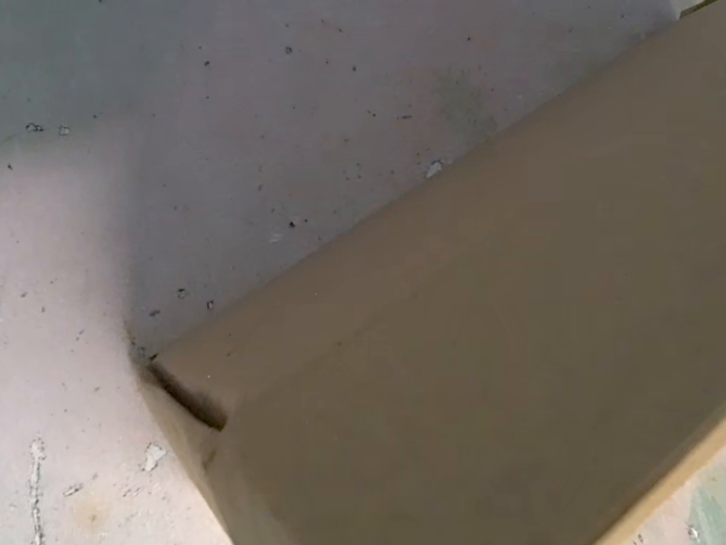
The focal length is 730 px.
is the surface at [45, 14] closer than 40 centimeters to the camera
yes

What's the range from the camera to the surface at [47, 488]?
approx. 24.4 centimeters

Estimate how far from the lens the surface at [86, 326] is.
approx. 25.0 centimeters

Is the surface at [266, 152] farther from the camera than the surface at [524, 52]?
no

How far away does the surface at [291, 199] sit from the point where this was shot?
approx. 27.7 centimeters

Distance of the surface at [219, 77] from camera < 50 centimeters?
yes

